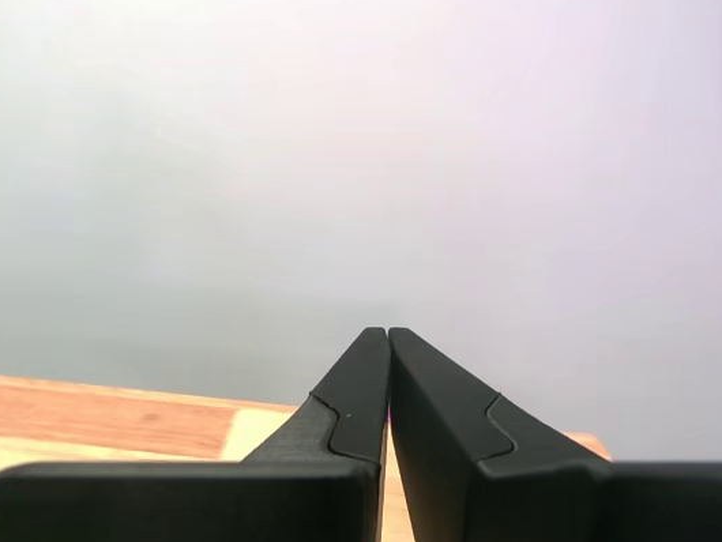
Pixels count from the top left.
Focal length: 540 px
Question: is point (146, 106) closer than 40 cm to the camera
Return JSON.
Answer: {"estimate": false}

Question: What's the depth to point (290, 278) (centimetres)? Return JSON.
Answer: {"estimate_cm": 103}

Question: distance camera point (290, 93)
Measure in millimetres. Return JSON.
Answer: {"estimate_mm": 942}

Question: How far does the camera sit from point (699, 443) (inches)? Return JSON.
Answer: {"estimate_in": 44}

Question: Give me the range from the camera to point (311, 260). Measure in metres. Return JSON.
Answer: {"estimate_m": 1.02}

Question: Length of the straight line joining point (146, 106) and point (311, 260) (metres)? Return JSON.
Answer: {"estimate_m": 0.41}

